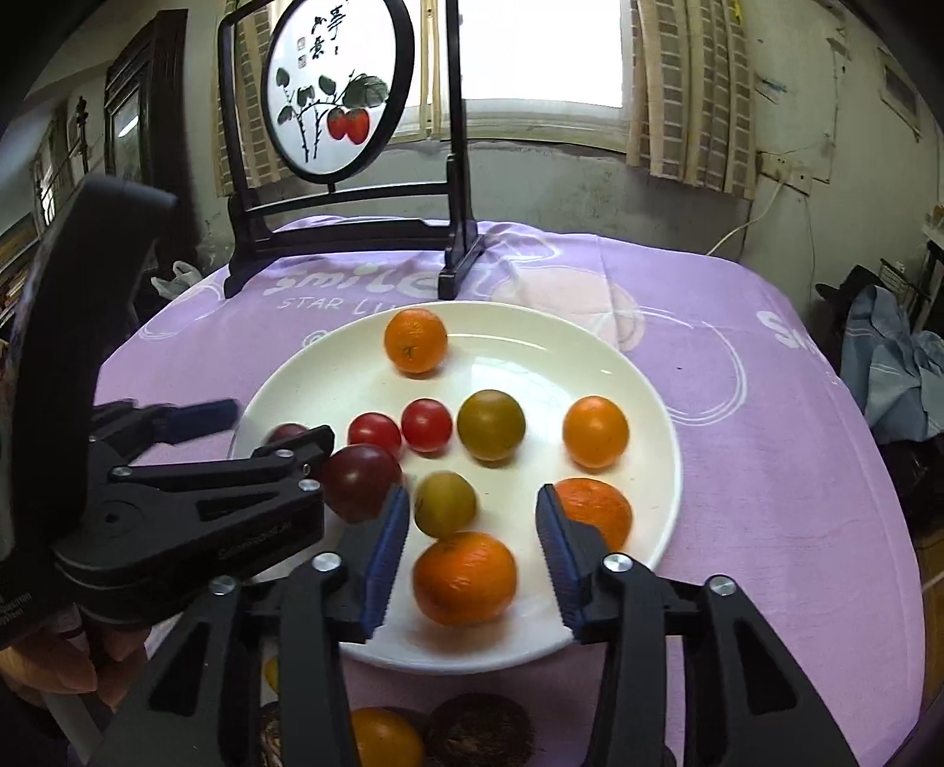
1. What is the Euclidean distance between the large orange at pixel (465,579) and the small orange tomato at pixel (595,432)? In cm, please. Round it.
about 10 centimetres
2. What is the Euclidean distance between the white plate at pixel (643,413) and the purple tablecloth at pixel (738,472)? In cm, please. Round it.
about 8 centimetres
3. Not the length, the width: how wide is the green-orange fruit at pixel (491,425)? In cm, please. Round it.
about 4 centimetres
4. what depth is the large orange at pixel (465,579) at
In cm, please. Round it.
about 12 centimetres
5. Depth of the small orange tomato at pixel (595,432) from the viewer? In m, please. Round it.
about 0.18 metres
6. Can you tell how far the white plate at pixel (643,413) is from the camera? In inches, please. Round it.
about 8 inches
